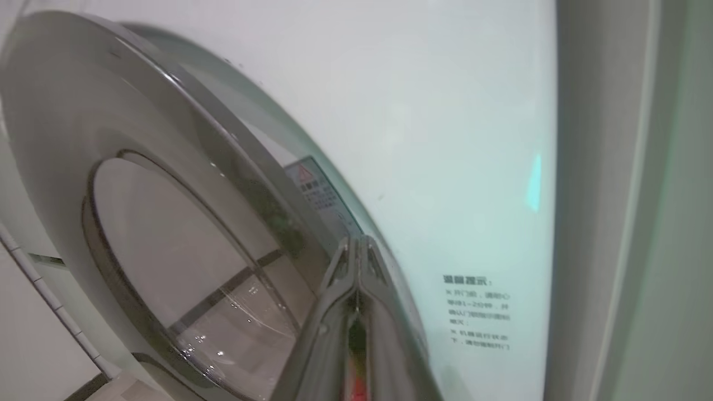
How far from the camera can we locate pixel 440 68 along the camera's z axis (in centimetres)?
11.2

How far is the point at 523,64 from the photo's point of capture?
100 millimetres

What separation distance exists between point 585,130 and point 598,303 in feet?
0.304

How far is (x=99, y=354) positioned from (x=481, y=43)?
1.324 meters

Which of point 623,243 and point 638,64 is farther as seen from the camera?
point 623,243

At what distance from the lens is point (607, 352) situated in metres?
0.139

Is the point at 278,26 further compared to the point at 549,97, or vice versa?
the point at 278,26

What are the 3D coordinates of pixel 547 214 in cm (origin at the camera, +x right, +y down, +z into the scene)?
(8.2, 0.6, 11.5)

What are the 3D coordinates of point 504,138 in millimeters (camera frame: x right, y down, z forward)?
(59, -25, 111)

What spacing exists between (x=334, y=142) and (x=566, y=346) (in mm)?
174

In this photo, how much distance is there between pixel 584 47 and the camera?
102 millimetres

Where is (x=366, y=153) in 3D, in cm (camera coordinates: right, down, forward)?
(0.5, -2.3, 13.7)

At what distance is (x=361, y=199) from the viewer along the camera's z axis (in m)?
0.146

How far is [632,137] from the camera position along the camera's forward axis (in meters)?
0.105

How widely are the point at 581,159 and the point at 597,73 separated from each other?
0.108 feet

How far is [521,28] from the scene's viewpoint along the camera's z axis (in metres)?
0.097

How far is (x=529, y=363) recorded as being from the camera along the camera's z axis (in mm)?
144

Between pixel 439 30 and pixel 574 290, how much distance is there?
0.459 feet

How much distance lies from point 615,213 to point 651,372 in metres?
0.099

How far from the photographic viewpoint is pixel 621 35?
9.9cm

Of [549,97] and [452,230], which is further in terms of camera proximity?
[452,230]
